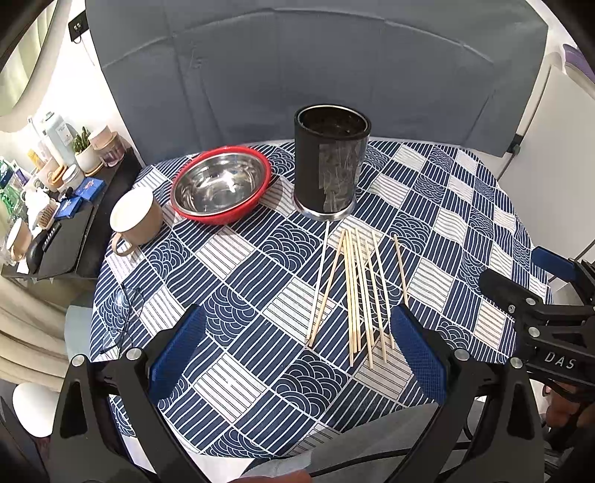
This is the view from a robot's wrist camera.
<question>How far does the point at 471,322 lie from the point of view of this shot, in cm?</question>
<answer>27.6 centimetres</answer>
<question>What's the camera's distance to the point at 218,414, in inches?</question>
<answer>8.7 inches</answer>
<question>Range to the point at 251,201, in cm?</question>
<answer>33.2 centimetres</answer>
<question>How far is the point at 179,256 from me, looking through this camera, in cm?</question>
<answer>34.8 centimetres</answer>
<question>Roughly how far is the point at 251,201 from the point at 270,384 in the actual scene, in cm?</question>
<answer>25.8 centimetres</answer>
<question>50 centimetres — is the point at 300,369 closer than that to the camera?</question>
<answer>yep</answer>
